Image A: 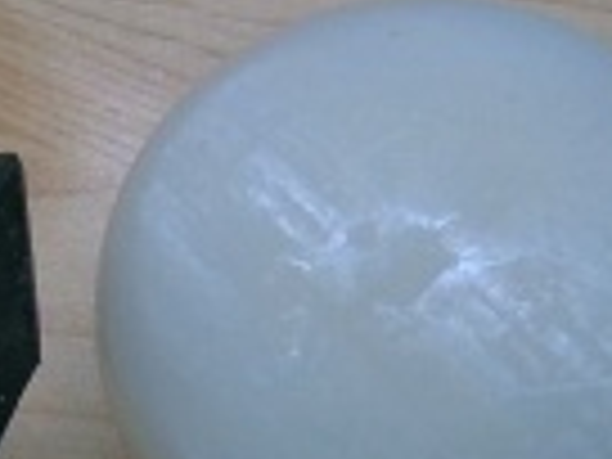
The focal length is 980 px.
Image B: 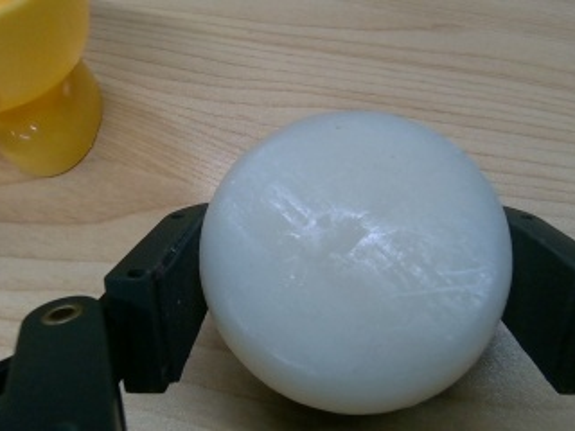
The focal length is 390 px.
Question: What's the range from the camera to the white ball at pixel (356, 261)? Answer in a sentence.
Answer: The white ball at pixel (356, 261) sits about 6.9 cm away.

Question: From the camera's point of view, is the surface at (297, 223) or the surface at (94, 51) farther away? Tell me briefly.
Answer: Looks like the surface at (94, 51).

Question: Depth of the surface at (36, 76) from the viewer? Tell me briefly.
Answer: 10.2 cm.

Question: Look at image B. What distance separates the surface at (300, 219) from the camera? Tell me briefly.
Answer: Roughly 7.3 cm from the viewpoint.

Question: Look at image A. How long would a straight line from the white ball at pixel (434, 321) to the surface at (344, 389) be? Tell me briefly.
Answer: 1.0 cm or so.

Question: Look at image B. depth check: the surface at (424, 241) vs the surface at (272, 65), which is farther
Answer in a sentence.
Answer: That's the surface at (272, 65).

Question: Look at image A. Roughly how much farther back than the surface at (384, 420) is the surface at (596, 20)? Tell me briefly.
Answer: 6.3 cm farther.

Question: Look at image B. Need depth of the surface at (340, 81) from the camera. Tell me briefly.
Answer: Approximately 14.2 cm.

